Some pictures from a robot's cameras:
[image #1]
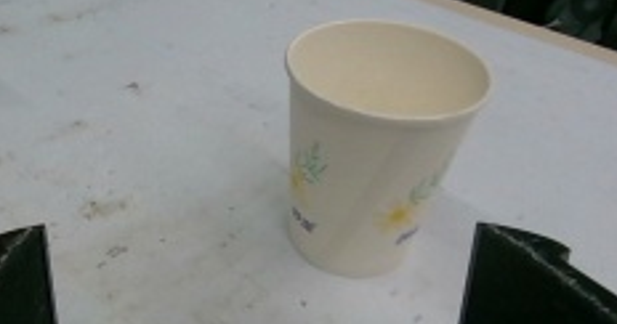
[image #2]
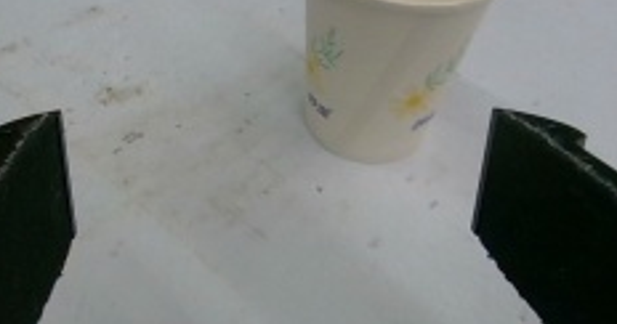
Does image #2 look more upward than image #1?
No
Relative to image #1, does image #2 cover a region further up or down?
Down
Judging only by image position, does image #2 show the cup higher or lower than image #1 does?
Higher
